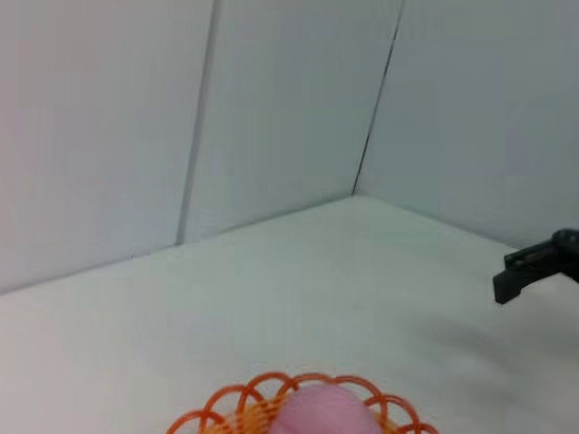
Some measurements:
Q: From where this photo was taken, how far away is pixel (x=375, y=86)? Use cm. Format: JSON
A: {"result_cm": 87.0}
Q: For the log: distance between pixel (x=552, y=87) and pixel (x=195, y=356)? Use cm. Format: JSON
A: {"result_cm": 56.8}
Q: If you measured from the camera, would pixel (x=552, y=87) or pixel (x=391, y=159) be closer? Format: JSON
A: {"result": "pixel (x=552, y=87)"}
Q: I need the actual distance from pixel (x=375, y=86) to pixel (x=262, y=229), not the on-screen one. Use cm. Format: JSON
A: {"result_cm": 28.6}
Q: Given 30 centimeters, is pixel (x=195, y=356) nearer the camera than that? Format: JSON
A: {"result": false}
